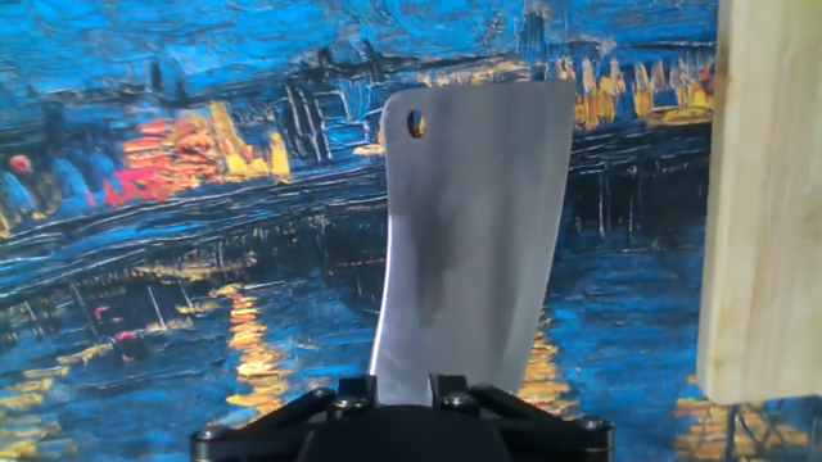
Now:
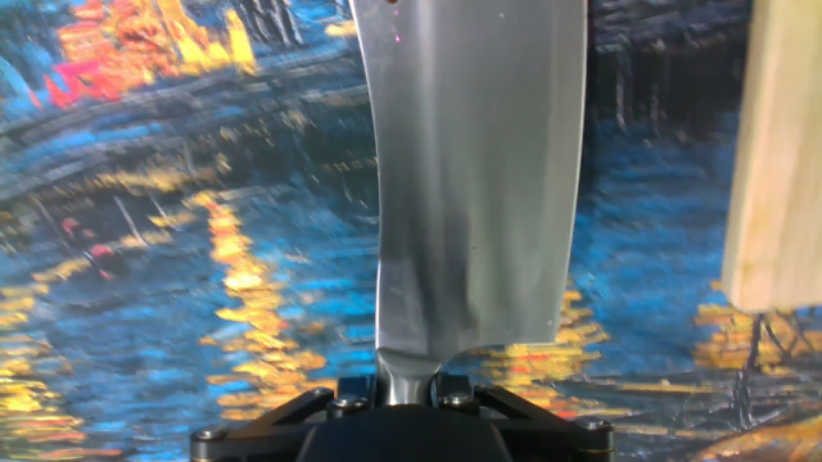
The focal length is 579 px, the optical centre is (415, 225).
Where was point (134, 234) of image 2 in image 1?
[159, 321]
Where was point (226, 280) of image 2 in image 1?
[238, 365]
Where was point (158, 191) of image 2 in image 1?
[189, 283]
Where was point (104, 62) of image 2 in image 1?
[160, 170]
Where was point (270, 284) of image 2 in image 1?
[278, 370]
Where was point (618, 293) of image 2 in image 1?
[603, 385]
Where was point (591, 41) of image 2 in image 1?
[575, 167]
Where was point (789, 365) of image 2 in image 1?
[763, 457]
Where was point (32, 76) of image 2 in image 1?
[93, 180]
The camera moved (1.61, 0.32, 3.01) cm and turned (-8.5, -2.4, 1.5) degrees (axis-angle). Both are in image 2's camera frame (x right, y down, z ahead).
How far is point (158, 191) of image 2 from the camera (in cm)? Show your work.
Same point in image 1: (189, 283)
Lens distortion: small
Corrected for the turn = (189, 283) rotated by (8.5, 2.4, -1.5) degrees = (218, 202)
Disparity in x = 218 - 158 = 60 px
Pixels from centre = 218 - 415 = -197 px
Depth = (focal length * move right - pixels from centre * move ahead) / disparity = (579 * 1.61 - (-197) * 3.01) / 60 = (932.19 - (-592.97)) / 60 = 1525.16 / 60 = 25.4 cm
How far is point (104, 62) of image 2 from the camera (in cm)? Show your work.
Same point in image 1: (160, 170)
Lens distortion: small
Corrected for the turn = (160, 170) rotated by (8.5, 2.4, -1.5) degrees = (180, 90)
Disparity in x = 180 - 104 = 76 px
Pixels from centre = 180 - 415 = -235 px
Depth = (focal length * move right - pixels from centre * move ahead) / disparity = (579 * 1.61 - (-235) * 3.01) / 76 = (932.19 - (-707.35)) / 76 = 1639.54 / 76 = 21.6 cm
